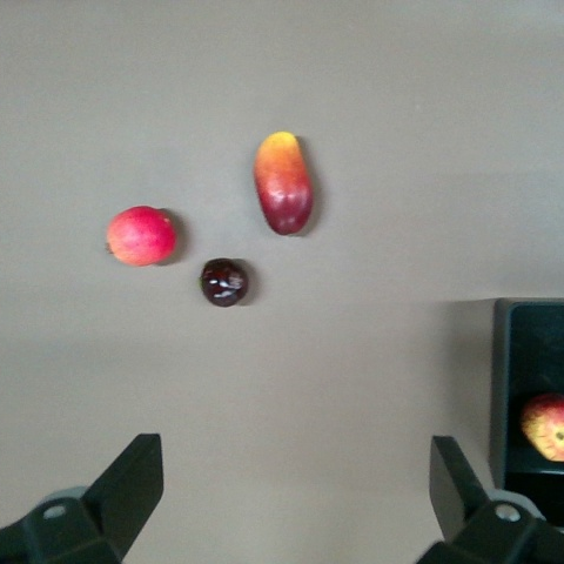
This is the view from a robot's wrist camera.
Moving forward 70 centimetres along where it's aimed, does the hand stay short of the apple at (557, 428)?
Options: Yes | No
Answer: No
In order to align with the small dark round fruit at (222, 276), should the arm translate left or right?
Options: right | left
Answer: left
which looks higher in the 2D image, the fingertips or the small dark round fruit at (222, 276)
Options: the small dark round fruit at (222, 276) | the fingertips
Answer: the small dark round fruit at (222, 276)
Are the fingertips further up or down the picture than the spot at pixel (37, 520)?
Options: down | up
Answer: up
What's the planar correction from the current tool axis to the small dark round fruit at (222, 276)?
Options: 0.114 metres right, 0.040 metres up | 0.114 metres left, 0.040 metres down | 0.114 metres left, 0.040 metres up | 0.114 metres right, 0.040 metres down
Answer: 0.114 metres left, 0.040 metres up
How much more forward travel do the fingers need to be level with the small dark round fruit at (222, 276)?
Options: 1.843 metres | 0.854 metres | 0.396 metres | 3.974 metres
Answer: 0.396 metres
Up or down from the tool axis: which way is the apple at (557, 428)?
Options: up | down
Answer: down
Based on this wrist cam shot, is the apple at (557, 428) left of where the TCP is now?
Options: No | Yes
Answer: No
